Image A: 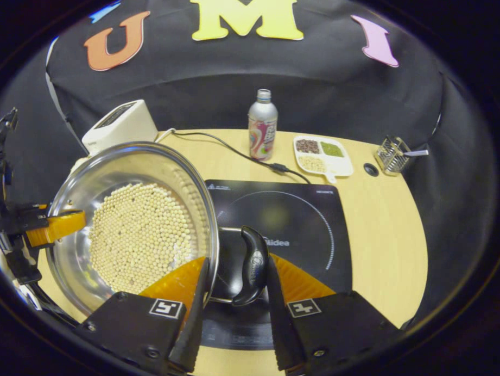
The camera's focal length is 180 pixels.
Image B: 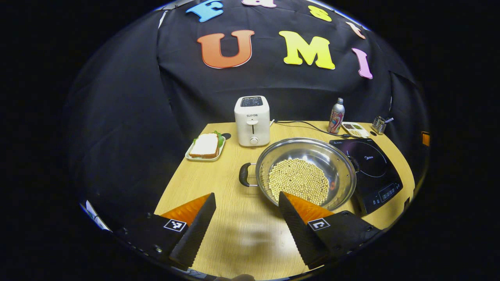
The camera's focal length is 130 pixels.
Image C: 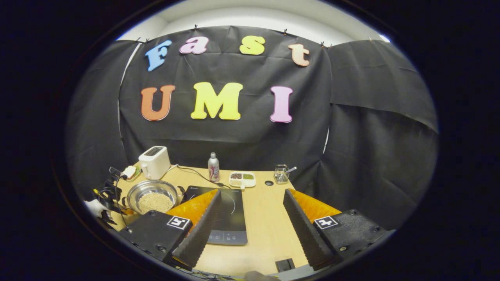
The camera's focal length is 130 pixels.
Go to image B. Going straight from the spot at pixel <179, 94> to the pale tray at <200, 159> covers 478 mm.
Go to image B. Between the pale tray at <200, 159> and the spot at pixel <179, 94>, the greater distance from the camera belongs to the spot at pixel <179, 94>.
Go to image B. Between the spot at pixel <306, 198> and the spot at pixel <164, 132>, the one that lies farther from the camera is the spot at pixel <164, 132>.
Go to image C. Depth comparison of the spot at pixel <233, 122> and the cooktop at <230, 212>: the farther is the spot at pixel <233, 122>.
